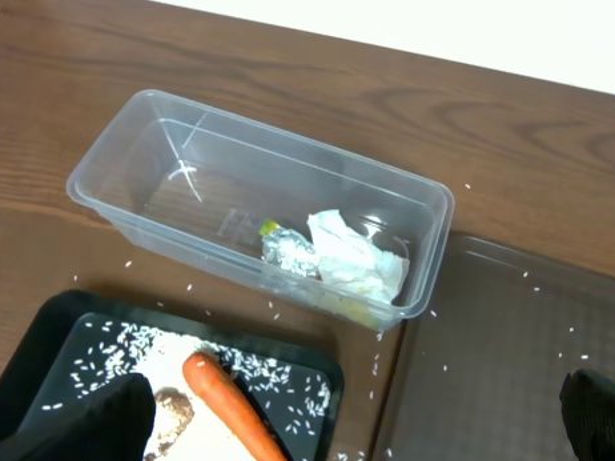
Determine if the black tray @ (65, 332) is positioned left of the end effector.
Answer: Yes
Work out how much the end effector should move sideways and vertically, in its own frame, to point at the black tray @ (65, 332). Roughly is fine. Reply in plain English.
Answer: To line the gripper up with the black tray @ (65, 332) in its own frame, it should move 11 in left and 7 in down.
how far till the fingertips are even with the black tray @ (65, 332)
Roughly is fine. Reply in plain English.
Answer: The axial distance from the jaws to the black tray @ (65, 332) is 10 in.
